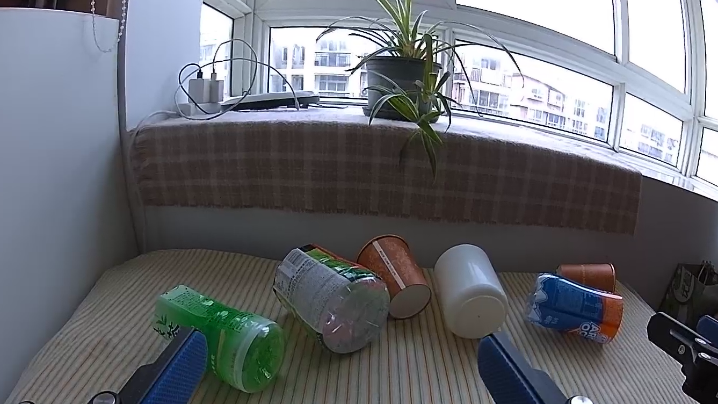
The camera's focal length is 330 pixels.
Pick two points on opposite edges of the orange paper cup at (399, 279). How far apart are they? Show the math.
Physical span ≈ 10.1 cm
Edges: (372, 238), (420, 312)
Apparent span = √((420 - 372)² + (312 - 238)²) = 88 px
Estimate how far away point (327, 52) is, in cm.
105.9
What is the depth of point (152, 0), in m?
0.397
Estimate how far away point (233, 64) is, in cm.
97.3
